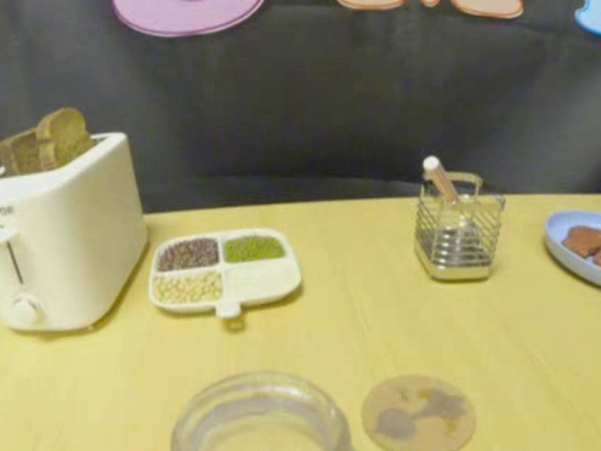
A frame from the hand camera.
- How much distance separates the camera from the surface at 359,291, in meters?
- approx. 0.430 m
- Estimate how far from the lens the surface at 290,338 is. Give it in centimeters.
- approx. 36.4 cm
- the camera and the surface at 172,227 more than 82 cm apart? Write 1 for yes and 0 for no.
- 0
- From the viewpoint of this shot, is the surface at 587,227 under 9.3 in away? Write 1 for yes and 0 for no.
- 0
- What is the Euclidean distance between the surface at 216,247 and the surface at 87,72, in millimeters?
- approx. 414 mm
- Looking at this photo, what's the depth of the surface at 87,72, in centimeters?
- approx. 63.6 cm
